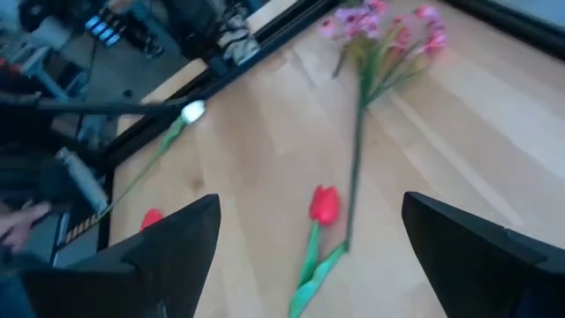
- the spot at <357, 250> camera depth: 32.5 cm
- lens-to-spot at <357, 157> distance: 38.3 cm
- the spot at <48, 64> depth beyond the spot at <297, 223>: 208.4 cm
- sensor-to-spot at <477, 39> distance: 38.3 cm
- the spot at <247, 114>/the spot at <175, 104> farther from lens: the spot at <175, 104>
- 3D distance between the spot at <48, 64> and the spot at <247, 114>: 283.4 cm
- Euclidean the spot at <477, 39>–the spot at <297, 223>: 34.4 cm
